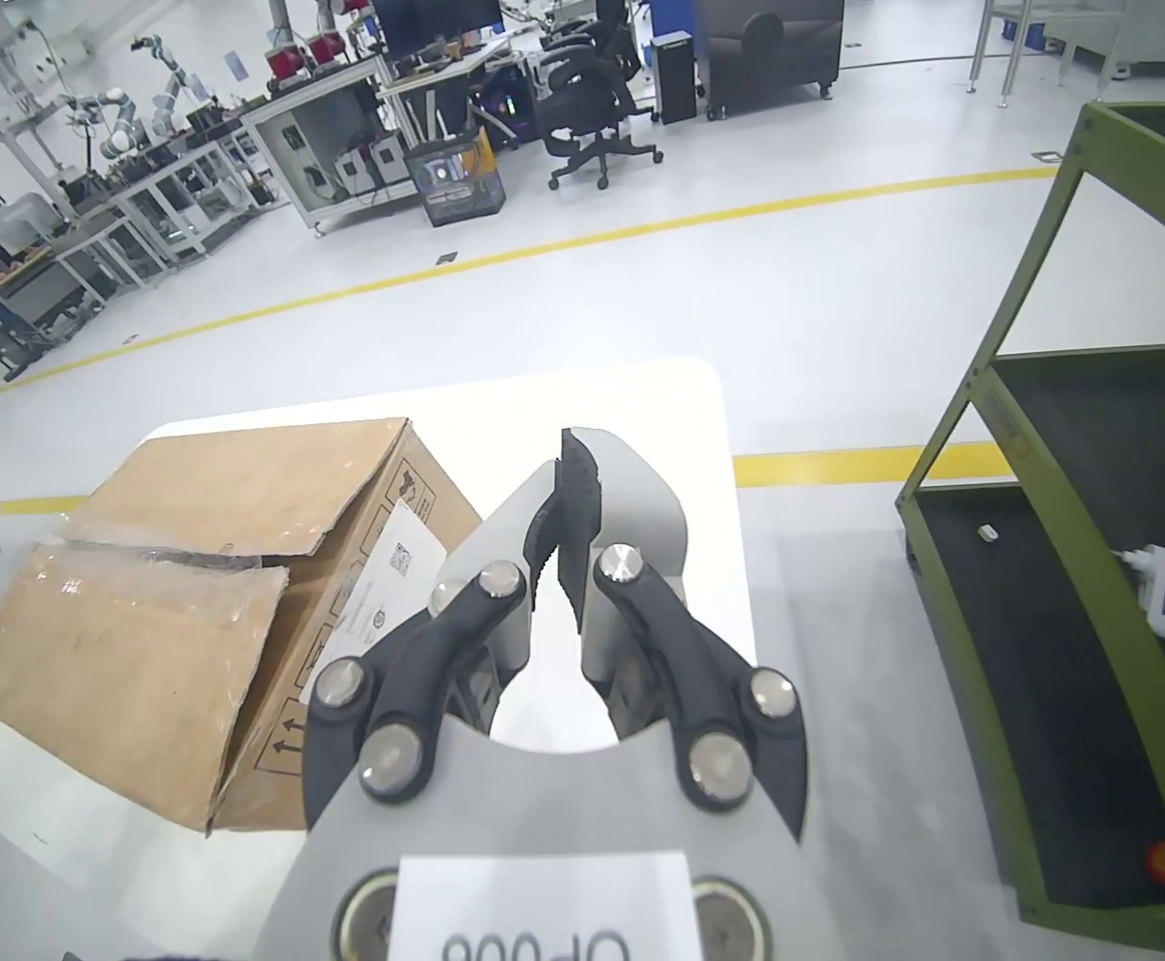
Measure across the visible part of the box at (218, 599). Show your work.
Real size: about 23.6 cm
Endpoints: (110, 788), (320, 424)
Apparent size = sqrt((320 - 110)^2 + (788 - 424)^2) = 420 px
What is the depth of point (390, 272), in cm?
249.8
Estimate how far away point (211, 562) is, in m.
0.262
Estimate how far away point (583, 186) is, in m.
2.550
